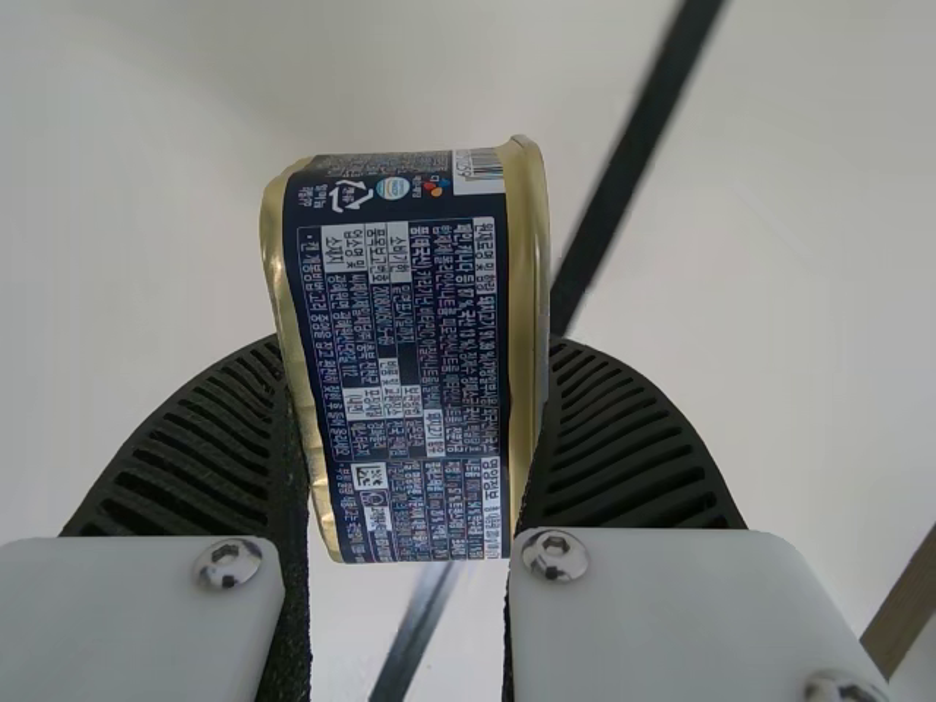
how long is the can
7.9 centimetres
How far should the jaws open to grab the can?
4.5 centimetres
Tell me the distance from the viewpoint to the can.
9.1 centimetres
